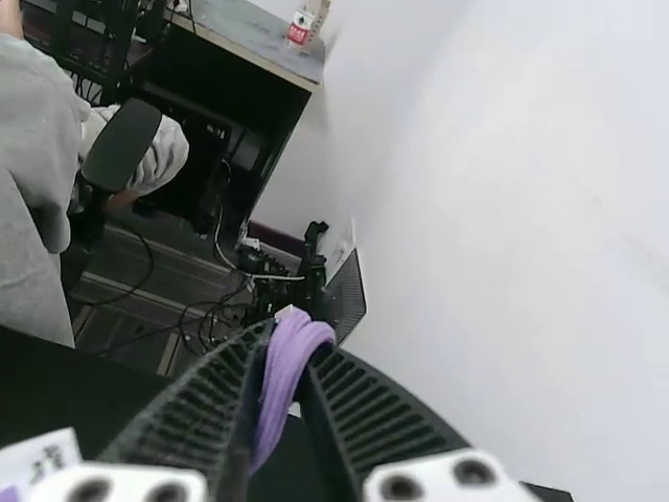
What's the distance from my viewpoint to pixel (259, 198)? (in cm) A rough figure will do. It's roughly 193 centimeters from the lens.
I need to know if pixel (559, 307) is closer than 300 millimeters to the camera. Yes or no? no
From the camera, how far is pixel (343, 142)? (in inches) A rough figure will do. Its depth is about 66 inches.
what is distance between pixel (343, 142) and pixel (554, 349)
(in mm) The distance is about 1235 millimeters.
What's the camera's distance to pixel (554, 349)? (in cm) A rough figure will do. The camera is 57 centimeters from pixel (554, 349).
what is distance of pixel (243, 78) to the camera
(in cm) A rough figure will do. Roughly 167 centimeters from the viewpoint.
